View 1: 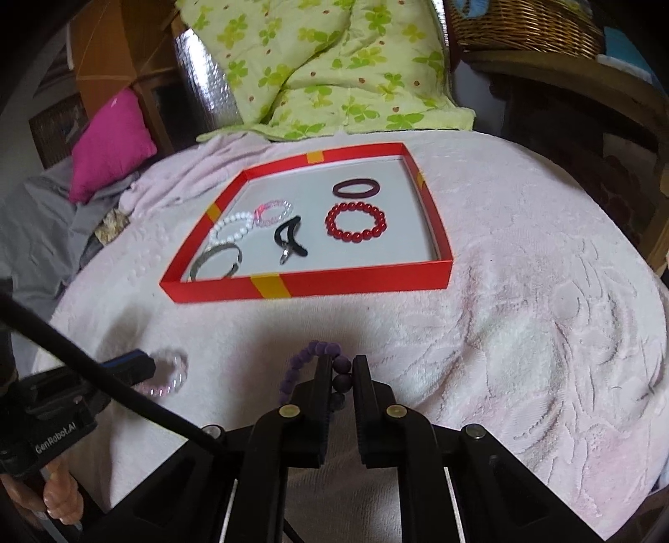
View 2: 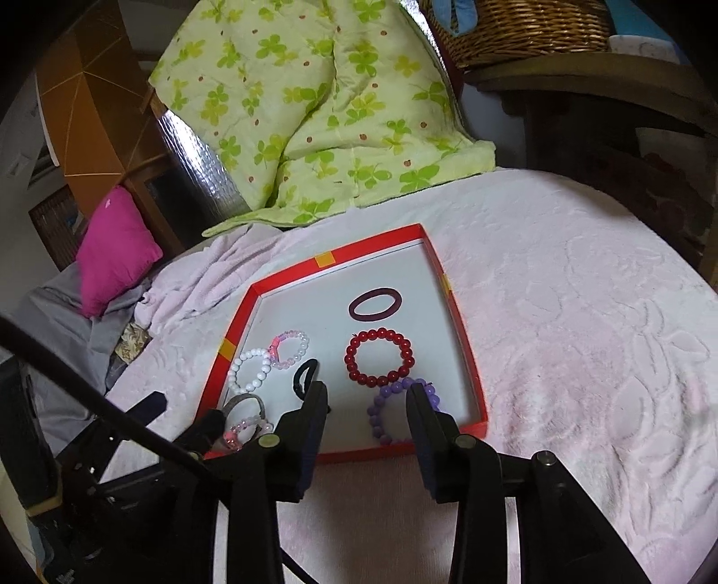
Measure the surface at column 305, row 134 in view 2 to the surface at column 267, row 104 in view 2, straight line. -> 16.3 cm
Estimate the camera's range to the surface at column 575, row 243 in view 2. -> 25.6 cm
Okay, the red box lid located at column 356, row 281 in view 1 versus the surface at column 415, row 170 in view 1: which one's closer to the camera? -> the red box lid located at column 356, row 281 in view 1
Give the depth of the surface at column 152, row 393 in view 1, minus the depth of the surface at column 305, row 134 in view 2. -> -49.1 cm
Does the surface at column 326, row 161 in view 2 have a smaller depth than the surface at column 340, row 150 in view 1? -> no
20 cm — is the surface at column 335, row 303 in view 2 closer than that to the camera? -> no
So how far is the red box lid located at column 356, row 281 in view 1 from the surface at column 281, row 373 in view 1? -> 8.4 cm
